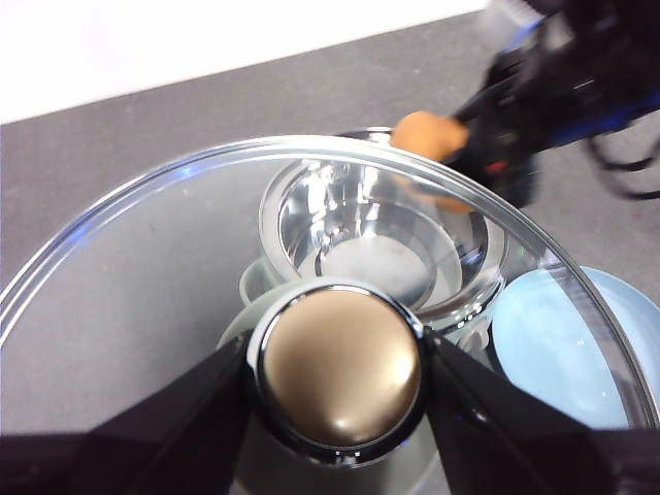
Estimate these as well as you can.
Kindly provide the distance between the plate @ (566, 350) and the lid @ (123, 279). Use centimetres.
50 centimeters.

Work out whether the plate @ (566, 350) or pixel (301, 102) is the more distant one.
Pixel (301, 102).

Where along the depth axis is the lid @ (123, 279), counting from the camera (centimetres)?
55 centimeters.

I need the depth offset of pixel (121, 286) relative to pixel (319, 281), please. Use centimetres.
43 centimeters.

What's the as-the-crow-flies distance from pixel (319, 281) to pixel (30, 44) (centimetres)?
74 centimeters.

Estimate the distance from the camera to pixel (204, 201). Use centimetres.
62 centimeters.

Okay, pixel (233, 53) versus pixel (30, 44): which one's closer to the camera?
Pixel (30, 44).

